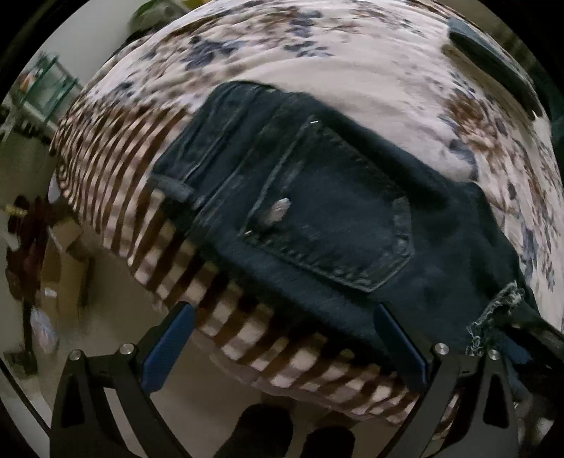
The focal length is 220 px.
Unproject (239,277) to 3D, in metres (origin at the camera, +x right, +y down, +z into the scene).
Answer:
(-0.032, 0.024, 0.141)

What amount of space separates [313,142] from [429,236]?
0.117 meters

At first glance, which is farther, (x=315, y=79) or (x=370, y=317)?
(x=315, y=79)

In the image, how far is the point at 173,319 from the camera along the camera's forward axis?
0.083 m

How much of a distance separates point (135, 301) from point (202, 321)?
87.5cm

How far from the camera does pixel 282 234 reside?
13.7 cm

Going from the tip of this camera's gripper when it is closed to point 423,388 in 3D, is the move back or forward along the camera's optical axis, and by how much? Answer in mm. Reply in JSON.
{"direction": "back", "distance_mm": 81}

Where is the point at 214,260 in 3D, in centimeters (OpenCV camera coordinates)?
(-4.9, 1.4, 14.1)

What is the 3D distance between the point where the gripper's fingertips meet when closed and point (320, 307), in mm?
23

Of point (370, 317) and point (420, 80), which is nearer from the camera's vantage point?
point (370, 317)

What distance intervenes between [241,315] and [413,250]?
0.140m

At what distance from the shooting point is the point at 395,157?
0.480 ft

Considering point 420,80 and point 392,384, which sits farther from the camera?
point 420,80

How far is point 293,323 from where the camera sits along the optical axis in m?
0.150

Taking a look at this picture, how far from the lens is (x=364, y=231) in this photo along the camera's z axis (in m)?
0.143

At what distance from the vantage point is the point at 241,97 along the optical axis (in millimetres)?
145

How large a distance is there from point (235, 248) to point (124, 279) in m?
0.965

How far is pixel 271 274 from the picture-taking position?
0.135 metres

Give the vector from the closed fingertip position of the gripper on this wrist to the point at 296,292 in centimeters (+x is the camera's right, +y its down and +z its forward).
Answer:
(0.6, -0.3, 0.3)

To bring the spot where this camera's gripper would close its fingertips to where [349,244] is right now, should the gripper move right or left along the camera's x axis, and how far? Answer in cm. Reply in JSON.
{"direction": "right", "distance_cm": 4.1}

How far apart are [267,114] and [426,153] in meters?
0.158

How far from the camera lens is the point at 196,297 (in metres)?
0.160

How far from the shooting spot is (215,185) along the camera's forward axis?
13.8cm

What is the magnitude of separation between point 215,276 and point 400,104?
257 mm

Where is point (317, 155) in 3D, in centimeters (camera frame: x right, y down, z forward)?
(2.2, -6.0, 14.5)
